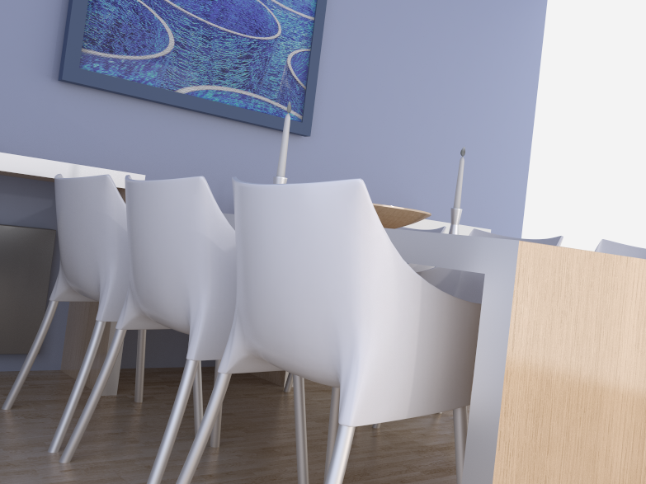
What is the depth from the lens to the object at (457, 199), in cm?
261.8
